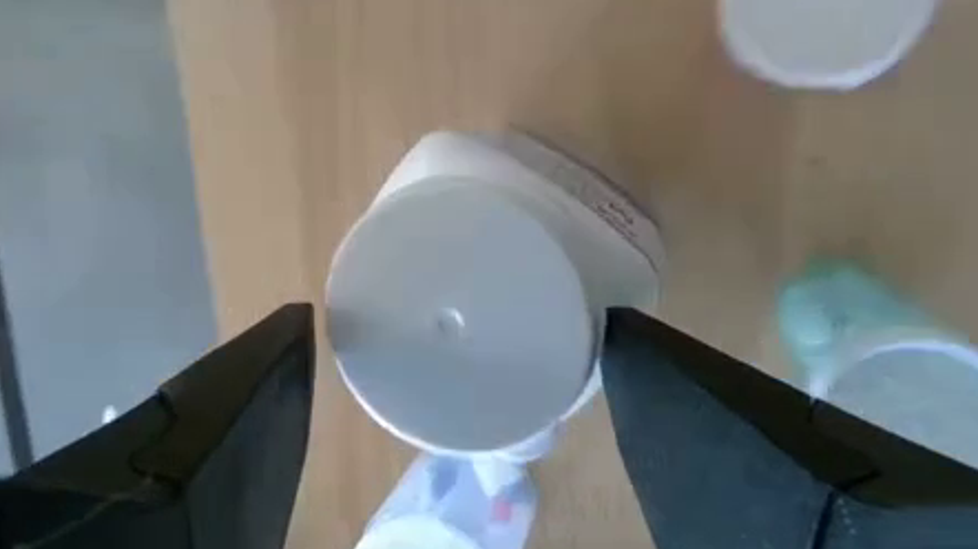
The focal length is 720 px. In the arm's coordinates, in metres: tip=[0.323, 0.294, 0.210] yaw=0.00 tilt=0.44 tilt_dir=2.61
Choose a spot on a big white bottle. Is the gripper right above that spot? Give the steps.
Big white bottle: at (470, 311)
Spot straight below the gripper: (474, 341)
Gap right in the image ≈ 0.002 m
Gap up in the image ≈ 0.007 m
Image right, in the arm's axes = (cos(yaw), sin(yaw)) = (cos(0.00), sin(0.00)) = (1.000, 0.000)
Image up, in the arm's axes = (-sin(yaw), cos(yaw)) = (0.000, 1.000)
Move = gap right × image right + gap up × image up = 0.002 × (1.000, 0.000) + 0.007 × (0.000, 1.000) = (0.002, 0.007) m
New position = tip + move = (0.323, 0.294) + (0.002, 0.007) = (0.325, 0.301) m
Distance to move = √(0.002² + 0.007²) = 0.007 m
Lined up (within 0.02 m)? 0.007 < 0.02, so yes
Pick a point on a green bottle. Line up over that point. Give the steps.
Green bottle: at (903, 377)
Spot straight below the gripper: (474, 341)
Gap right in the image ≈ 0.059 m
Gap up in the image ≈ -0.003 m
Image right, in the arm's axes = (cos(yaw), sin(yaw)) = (cos(0.00), sin(0.00)) = (1.000, 0.000)
Image up, in the arm's axes = (-sin(yaw), cos(yaw)) = (0.000, 1.000)
Move = gap right × image right + gap up × image up = 0.059 × (1.000, 0.000) + (-0.003) × (0.000, 1.000) = (0.059, -0.003) m
New position = tip + move = (0.323, 0.294) + (0.059, -0.003) = (0.382, 0.291) m
Distance to move = √(0.059² + (-0.003)²) = 0.059 m
Already lined up (within 0.02 m)? 0.059 ≥ 0.02, so no
